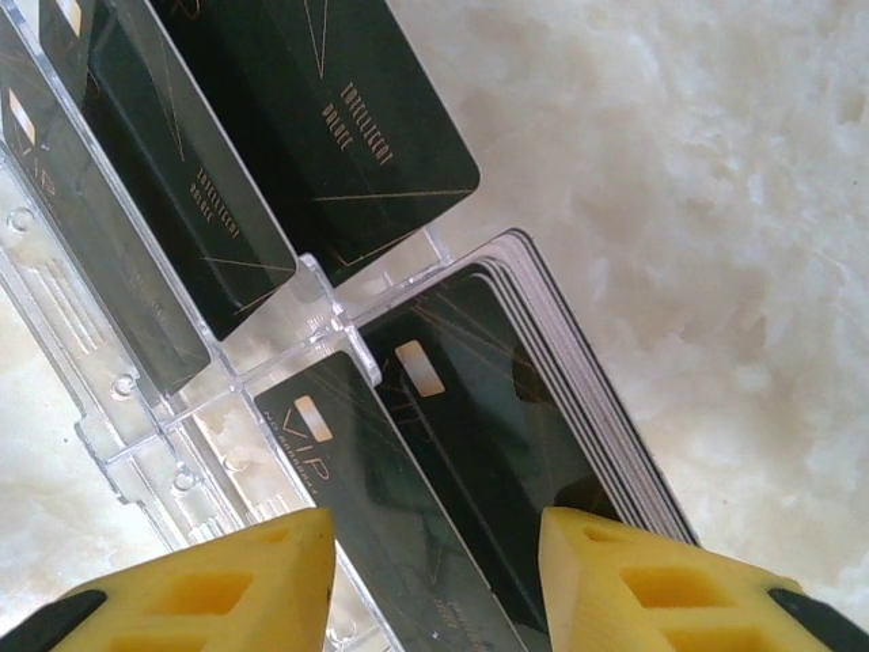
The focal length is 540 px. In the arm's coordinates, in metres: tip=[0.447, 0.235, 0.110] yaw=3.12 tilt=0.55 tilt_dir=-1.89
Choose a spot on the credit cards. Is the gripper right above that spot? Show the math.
Credit cards: at (523, 394)
Where the gripper would land: (426, 515)
Gap right in the picture ≈ 0.011 m
Gap up in the picture ≈ 0.025 m
Picture right, in the arm's axes = (cos(yaw), sin(yaw)) = (cos(3.12), sin(3.12)) = (-1.000, 0.022)
Picture up, in the arm's axes = (-sin(yaw), cos(yaw)) = (-0.022, -1.000)
Move = gap right × picture right + gap up × picture up = 0.011 × (-1.000, 0.022) + 0.025 × (-0.022, -1.000) = (-0.012, -0.025) m
New position = tip + move = (0.447, 0.235) + (-0.012, -0.025) = (0.435, 0.210) m
Length of the move = √((-0.012)² + (-0.025)²) = 0.028 m
Lined up (within 0.02 m)? 0.028 ≥ 0.02, so no
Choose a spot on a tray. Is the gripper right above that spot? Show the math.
Tray: at (129, 408)
Where the gripper would land: (426, 515)
Gap right in the picture ≈ -0.084 m
Gap up in the picture ≈ 0.017 m
Picture right, in the arm's axes = (cos(yaw), sin(yaw)) = (cos(3.12), sin(3.12)) = (-1.000, 0.022)
Picture up, in the arm's axes = (-sin(yaw), cos(yaw)) = (-0.022, -1.000)
Move = gap right × picture right + gap up × picture up = -0.084 × (-1.000, 0.022) + 0.017 × (-0.022, -1.000) = (0.084, -0.019) m
New position = tip + move = (0.447, 0.235) + (0.084, -0.019) = (0.531, 0.216) m
Length of the move = √(0.084² + (-0.019)²) = 0.086 m
Lined up (within 0.02 m)? 0.086 ≥ 0.02, so no
